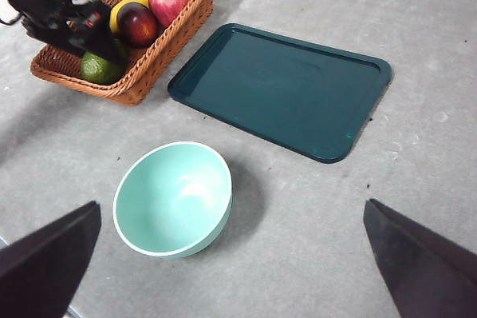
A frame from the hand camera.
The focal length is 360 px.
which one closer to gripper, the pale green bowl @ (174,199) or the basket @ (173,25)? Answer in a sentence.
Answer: The pale green bowl is nearer.
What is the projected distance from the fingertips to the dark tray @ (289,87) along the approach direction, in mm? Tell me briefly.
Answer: Approx. 347 millimeters.
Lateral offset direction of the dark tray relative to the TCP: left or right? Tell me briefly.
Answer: Right, that's it.
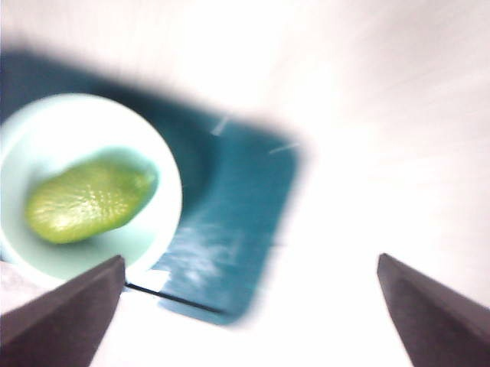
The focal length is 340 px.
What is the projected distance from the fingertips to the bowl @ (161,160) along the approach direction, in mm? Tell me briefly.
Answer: Approx. 131 millimeters.
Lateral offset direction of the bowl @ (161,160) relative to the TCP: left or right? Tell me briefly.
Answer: Left, that's it.
